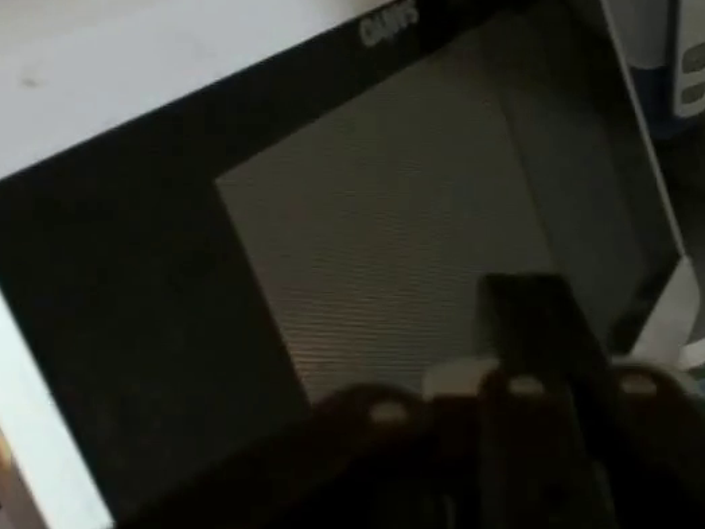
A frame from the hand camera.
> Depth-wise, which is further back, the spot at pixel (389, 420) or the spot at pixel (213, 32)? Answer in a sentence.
When the spot at pixel (389, 420) and the spot at pixel (213, 32) are compared by camera distance, the farther is the spot at pixel (213, 32).
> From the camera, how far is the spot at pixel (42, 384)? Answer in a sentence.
The spot at pixel (42, 384) sits 230 mm from the camera.
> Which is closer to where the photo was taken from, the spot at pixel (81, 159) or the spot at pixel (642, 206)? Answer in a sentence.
Of the spot at pixel (81, 159) and the spot at pixel (642, 206), the shallower in depth is the spot at pixel (81, 159).
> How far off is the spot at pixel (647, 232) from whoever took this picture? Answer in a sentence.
The spot at pixel (647, 232) sits 549 mm from the camera.
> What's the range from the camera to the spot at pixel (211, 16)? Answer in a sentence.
The z-distance from the camera to the spot at pixel (211, 16) is 284 mm.
